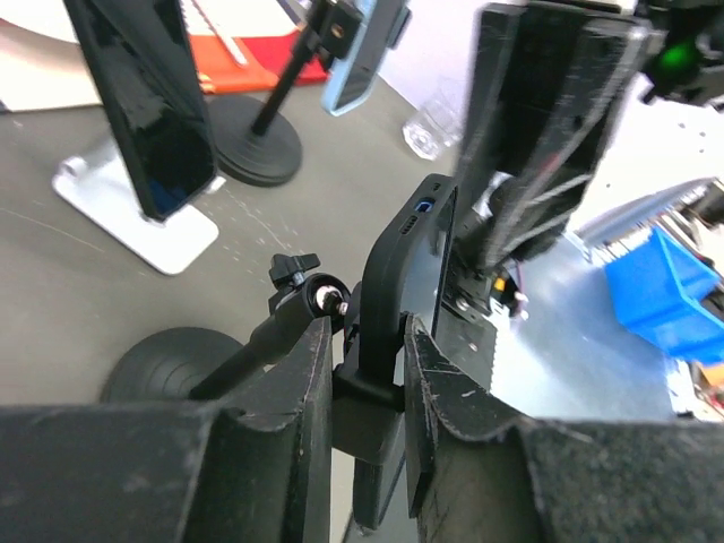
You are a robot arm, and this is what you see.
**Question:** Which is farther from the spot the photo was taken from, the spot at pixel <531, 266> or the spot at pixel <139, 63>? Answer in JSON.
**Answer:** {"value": "spot at pixel <531, 266>"}

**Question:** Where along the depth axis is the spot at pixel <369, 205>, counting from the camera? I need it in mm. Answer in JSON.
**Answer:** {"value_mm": 531}

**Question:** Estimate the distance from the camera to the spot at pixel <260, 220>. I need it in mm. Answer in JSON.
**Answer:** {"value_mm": 423}

